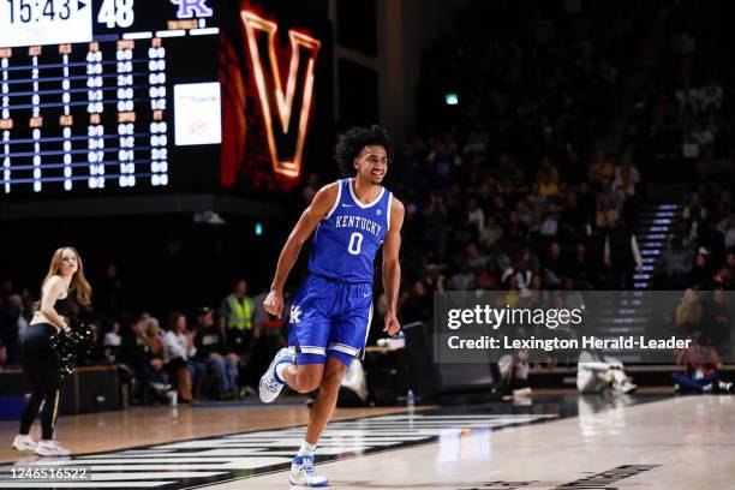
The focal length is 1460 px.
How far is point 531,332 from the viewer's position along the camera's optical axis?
20.4 meters

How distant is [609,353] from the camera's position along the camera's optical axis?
20.6 m

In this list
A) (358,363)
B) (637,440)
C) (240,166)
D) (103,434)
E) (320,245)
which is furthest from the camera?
(240,166)

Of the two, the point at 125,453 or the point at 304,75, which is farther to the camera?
the point at 304,75

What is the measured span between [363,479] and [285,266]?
129cm

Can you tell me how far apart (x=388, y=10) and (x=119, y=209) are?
34.9ft

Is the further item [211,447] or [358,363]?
[358,363]

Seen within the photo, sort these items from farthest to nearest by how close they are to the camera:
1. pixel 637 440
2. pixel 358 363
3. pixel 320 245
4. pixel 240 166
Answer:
1. pixel 240 166
2. pixel 358 363
3. pixel 637 440
4. pixel 320 245

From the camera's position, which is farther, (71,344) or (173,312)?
(173,312)

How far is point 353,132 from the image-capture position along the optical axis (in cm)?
833

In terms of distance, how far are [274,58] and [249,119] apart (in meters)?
1.50

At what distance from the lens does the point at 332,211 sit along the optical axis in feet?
26.6

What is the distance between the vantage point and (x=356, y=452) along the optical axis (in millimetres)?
10203

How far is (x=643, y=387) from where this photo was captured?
20406 millimetres

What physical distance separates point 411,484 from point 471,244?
15339 mm

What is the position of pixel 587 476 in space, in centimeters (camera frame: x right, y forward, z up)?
(121, 800, -127)

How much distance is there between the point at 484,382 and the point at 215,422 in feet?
13.0

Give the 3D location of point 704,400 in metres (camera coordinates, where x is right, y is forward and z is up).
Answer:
(3.79, 16.41, -1.75)

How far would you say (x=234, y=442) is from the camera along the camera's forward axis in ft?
38.8

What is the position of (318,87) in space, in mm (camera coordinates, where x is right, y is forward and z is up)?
(-807, 24219, 2621)

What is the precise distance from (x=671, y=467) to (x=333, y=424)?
597cm

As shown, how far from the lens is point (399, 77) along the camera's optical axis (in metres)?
28.8

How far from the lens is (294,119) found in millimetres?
22922
